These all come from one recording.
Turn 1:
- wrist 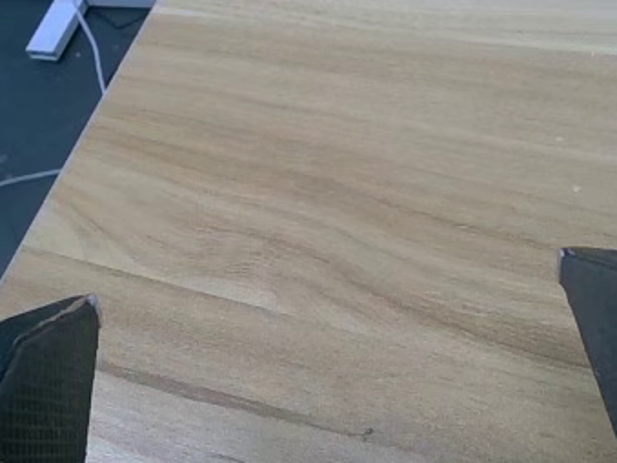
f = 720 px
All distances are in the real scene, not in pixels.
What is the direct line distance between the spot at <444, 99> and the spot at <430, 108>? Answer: About 5 mm apart.
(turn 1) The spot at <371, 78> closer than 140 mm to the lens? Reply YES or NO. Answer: NO
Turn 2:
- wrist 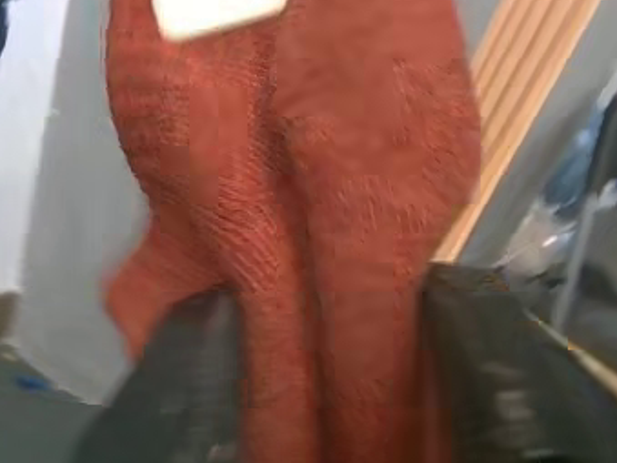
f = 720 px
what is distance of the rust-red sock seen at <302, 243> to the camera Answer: Roughly 98 mm from the viewpoint.
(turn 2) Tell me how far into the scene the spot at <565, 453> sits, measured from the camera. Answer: The spot at <565, 453> sits about 67 mm away.
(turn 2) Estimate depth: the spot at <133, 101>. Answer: About 102 mm from the camera.
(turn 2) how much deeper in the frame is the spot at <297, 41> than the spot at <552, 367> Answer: Approximately 26 mm.
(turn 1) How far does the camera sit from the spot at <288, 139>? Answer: Around 198 mm.
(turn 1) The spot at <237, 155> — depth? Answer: It's about 199 mm away.
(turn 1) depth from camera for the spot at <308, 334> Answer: Estimated at 162 mm.
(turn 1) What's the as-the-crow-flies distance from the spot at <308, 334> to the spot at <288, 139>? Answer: Best guess: 60 mm.
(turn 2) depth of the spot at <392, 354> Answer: Close to 94 mm.
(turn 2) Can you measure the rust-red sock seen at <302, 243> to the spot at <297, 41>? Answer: roughly 29 mm
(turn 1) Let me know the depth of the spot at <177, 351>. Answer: It's roughly 169 mm from the lens.
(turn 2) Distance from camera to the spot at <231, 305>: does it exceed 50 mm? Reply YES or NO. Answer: YES
